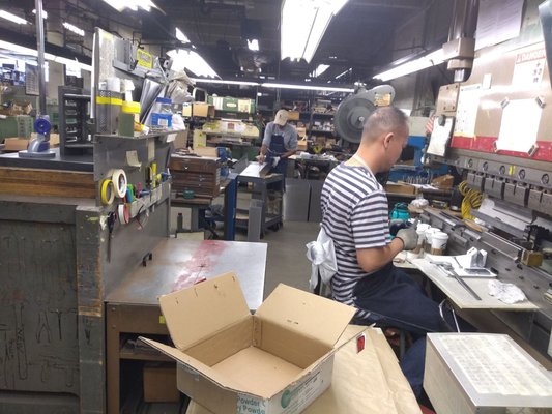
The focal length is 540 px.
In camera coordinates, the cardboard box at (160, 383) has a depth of 2.10 m.
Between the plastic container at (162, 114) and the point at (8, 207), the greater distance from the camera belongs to the plastic container at (162, 114).
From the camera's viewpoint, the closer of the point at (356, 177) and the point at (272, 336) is the point at (272, 336).
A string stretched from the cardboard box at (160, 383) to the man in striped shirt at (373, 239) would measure 1.02 m.
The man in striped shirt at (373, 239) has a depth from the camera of 2.19 m.
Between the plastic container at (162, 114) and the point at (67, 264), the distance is 0.76 m.
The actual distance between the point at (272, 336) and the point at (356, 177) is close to 0.76 m.
